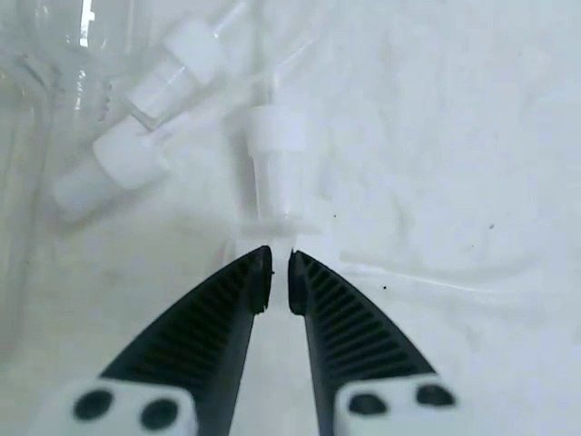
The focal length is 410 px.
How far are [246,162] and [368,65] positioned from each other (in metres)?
0.074

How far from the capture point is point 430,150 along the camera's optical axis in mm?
193

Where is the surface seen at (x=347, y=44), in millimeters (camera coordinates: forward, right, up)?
(196, 24, 82)

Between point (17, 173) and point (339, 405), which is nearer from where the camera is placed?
point (339, 405)

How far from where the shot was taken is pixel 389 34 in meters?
0.198

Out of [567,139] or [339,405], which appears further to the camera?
[567,139]

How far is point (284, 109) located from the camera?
17.4cm

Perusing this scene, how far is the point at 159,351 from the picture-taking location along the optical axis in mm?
90

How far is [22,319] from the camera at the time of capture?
0.173 meters

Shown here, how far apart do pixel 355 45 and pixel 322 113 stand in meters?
0.037

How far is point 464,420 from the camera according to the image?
72 millimetres

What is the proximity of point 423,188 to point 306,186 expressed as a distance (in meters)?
0.056

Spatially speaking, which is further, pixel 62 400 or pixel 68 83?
pixel 68 83

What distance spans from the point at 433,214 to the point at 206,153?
0.110 metres

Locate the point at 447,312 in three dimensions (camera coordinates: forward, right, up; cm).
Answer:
(19.3, 7.0, -4.4)

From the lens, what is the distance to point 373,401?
0.077 metres

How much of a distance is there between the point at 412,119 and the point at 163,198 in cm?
12.1

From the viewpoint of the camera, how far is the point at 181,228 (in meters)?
0.181

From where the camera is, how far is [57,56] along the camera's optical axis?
0.585 ft

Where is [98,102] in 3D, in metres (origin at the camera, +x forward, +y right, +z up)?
(0.180, -0.087, 0.051)

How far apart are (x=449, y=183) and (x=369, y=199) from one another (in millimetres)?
39
